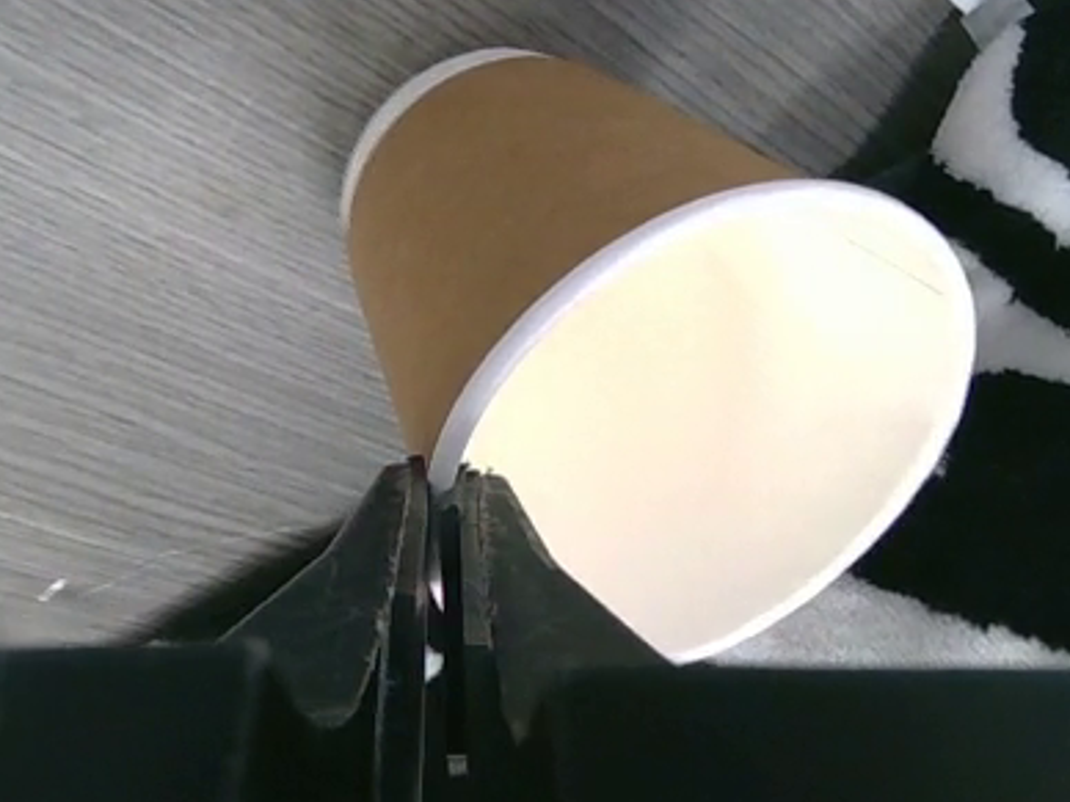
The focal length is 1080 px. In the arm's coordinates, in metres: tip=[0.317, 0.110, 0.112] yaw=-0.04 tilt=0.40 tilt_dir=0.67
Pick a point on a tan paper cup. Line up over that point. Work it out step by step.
Tan paper cup: pixel (704, 348)
Spot straight below the gripper: (360, 297)
Offset right in the picture ≈ 0.060 m
Offset up in the picture ≈ -0.012 m
Picture right, in the arm's axes = (cos(yaw), sin(yaw)) = (cos(-0.04), sin(-0.04)) = (0.999, -0.040)
Picture up, in the arm's axes = (-sin(yaw), cos(yaw)) = (0.040, 0.999)
Move = offset right * picture right + offset up * picture up = 0.060 * (0.999, -0.040) + (-0.012) * (0.040, 0.999) = (0.059, -0.014) m
Goal = tip + move = (0.317, 0.110) + (0.059, -0.014) = (0.376, 0.096) m
Length of the move = sqrt(0.059^2 + (-0.014)^2) = 0.061 m
Lined up before the move (within 0.02 m)? 0.061 >= 0.02, so no
